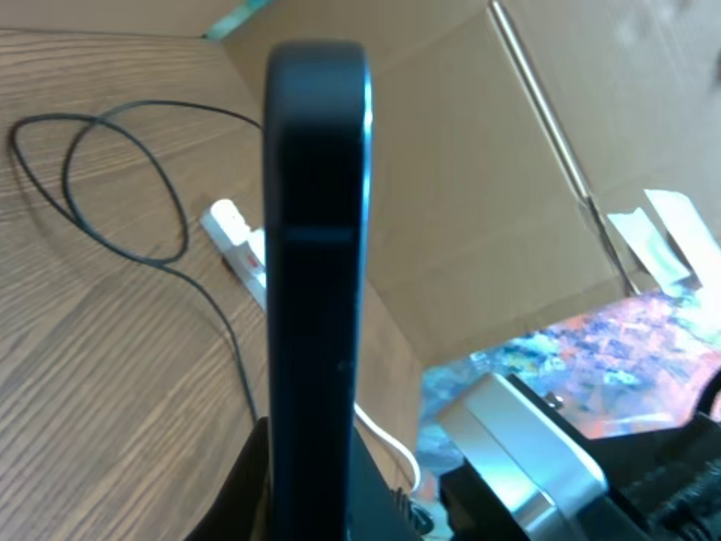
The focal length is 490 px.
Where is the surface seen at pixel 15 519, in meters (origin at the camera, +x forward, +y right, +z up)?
(0.290, -0.220, -0.159)

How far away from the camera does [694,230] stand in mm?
928

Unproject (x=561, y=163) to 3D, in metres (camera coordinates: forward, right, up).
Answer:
(0.917, 0.361, 0.195)

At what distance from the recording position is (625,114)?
874 millimetres

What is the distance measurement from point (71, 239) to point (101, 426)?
0.168 meters

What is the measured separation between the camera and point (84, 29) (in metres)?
0.556

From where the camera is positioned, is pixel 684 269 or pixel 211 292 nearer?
pixel 211 292

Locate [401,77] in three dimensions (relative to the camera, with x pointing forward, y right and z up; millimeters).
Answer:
(901, 74, 353)

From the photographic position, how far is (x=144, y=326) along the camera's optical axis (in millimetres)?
451

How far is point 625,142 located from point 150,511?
2.993 ft

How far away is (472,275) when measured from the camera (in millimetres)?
1021

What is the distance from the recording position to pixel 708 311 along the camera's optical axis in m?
1.003

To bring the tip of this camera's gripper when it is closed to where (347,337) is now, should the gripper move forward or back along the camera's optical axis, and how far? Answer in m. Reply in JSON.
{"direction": "back", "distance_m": 0.039}

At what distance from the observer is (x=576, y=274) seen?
3.250ft

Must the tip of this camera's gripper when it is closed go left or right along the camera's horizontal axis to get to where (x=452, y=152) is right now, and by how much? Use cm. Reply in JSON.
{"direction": "right", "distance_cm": 18.1}

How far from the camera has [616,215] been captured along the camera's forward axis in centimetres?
93.8

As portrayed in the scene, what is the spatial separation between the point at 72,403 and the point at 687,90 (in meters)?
0.989

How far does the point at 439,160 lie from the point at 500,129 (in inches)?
4.71

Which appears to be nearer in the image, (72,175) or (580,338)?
(72,175)

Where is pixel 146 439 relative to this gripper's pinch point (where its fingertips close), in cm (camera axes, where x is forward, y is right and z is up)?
(30.6, -17.3, -11.0)

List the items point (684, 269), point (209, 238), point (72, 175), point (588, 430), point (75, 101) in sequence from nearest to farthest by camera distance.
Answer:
point (72, 175), point (75, 101), point (209, 238), point (684, 269), point (588, 430)

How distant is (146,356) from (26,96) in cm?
27.5

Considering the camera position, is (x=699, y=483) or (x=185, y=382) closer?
(x=699, y=483)

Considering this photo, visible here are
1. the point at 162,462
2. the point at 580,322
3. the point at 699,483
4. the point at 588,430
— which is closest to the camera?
the point at 699,483

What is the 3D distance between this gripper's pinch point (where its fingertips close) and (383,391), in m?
0.794

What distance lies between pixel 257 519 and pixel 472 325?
103.2cm

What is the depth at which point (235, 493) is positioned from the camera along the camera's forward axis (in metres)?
0.064
